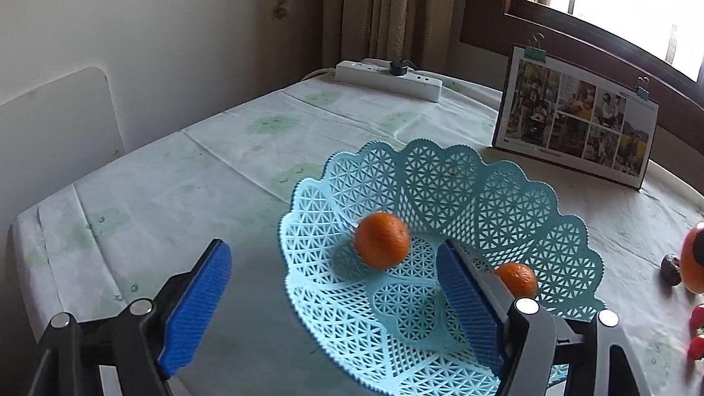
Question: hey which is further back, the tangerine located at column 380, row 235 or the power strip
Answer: the power strip

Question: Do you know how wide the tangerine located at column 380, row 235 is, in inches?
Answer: 1.5 in

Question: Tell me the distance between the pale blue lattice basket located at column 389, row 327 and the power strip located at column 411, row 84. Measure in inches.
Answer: 16.1 in

